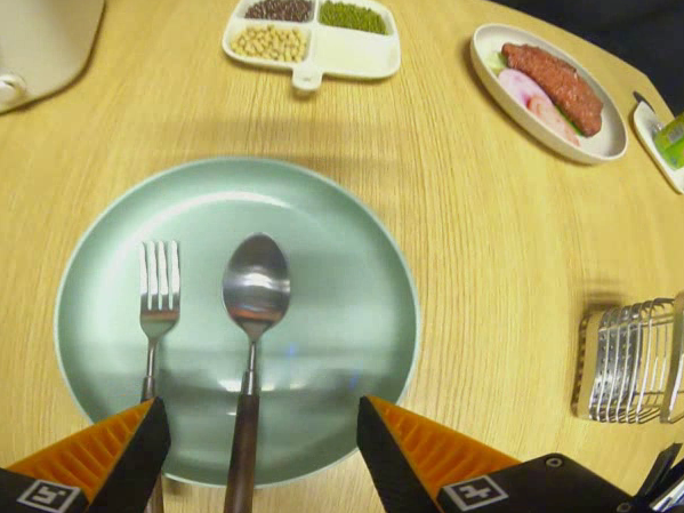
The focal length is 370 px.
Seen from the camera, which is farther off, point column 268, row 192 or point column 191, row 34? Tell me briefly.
Point column 191, row 34, it's more distant.
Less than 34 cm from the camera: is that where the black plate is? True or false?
I can't spot any black plate.
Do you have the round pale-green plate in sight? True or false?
True
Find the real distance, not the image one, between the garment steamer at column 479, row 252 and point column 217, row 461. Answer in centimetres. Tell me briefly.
I'd need a view that shows the garment steamer, and this one doesn't.
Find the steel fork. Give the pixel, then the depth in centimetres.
column 158, row 311, 20.0 cm
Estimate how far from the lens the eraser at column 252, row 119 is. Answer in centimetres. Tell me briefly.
This image doesn't seem to have an eraser in it.
